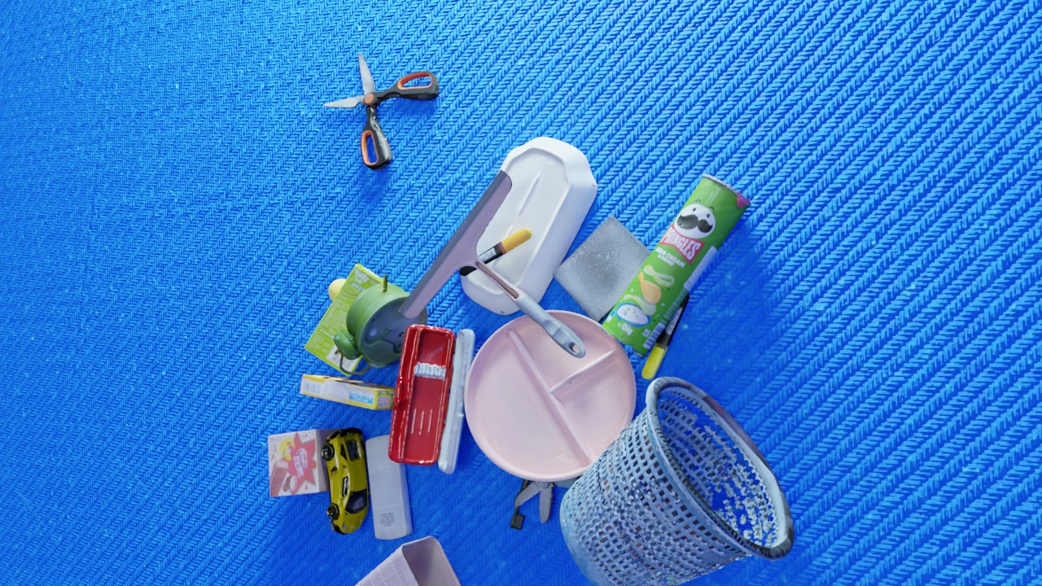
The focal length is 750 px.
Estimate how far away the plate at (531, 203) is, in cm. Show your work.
Opposite edges: (568, 143), (485, 307)
Actual span across the view ~ 26.4 cm
Span in the image = sqrt((568 - 485)**2 + (307 - 143)**2) = 184 px
Depth = focal length * actual span / span in the image = 750 * 26.4 / 184 = 107.6 cm
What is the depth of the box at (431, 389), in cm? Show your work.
Opposite edges: (440, 327), (419, 465)
Actual span across the view ~ 19.6 cm
Span in the image = sqrt((440 - 419)**2 + (465 - 327)**2) = 140 px
Depth = focal length * actual span / span in the image = 750 * 19.6 / 140 = 105.0 cm
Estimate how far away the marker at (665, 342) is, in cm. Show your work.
Opposite edges: (686, 296), (647, 379)
Actual span across the view ~ 11.8 cm
Span in the image = sqrt((686 - 647)**2 + (379 - 296)**2) = 92 px
Depth = focal length * actual span / span in the image = 750 * 11.8 / 92 = 96.2 cm
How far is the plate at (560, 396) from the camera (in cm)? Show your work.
Opposite edges: (464, 395), (636, 395)
Actual span across the view ~ 22.7 cm
Span in the image = 636 - 464 = 172 px
Depth = focal length * actual span / span in the image = 750 * 22.7 / 172 = 99.0 cm
